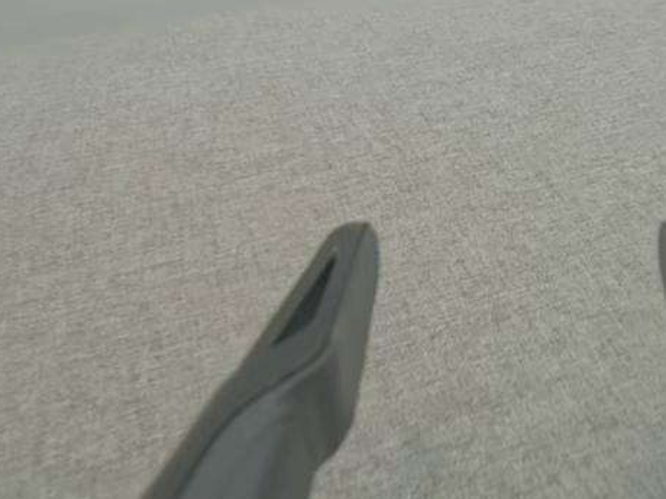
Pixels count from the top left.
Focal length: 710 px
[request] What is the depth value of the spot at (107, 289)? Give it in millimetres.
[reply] About 187 millimetres from the camera.
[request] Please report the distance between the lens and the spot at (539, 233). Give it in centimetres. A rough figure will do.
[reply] Its depth is about 17 centimetres.
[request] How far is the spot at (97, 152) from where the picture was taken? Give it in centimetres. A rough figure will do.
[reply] Close to 24 centimetres.
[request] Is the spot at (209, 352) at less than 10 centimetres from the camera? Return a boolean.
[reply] False
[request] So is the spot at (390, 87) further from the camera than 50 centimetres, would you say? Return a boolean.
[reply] False
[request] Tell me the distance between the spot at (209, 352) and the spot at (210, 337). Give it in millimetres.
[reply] My estimate is 4 millimetres.
